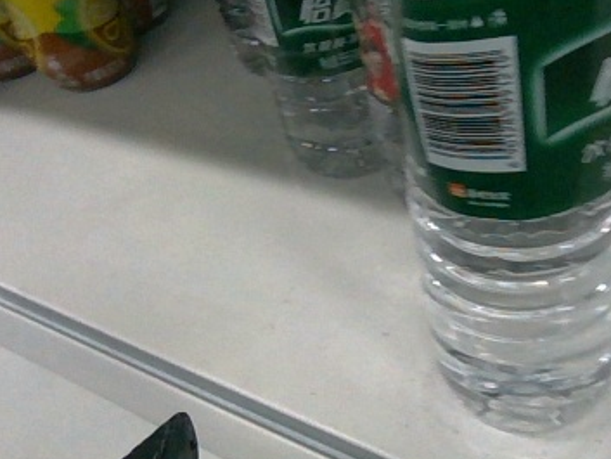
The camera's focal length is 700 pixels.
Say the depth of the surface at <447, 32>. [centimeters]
It's roughly 12.6 cm from the lens.
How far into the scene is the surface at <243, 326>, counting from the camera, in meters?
The camera is 0.295 m from the surface at <243, 326>.
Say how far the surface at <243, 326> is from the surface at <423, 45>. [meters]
roughly 0.188 m
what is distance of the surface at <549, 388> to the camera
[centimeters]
About 20.4 cm.
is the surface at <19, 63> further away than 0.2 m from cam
Yes
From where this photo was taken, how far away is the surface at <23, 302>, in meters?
I'd estimate 0.349 m.
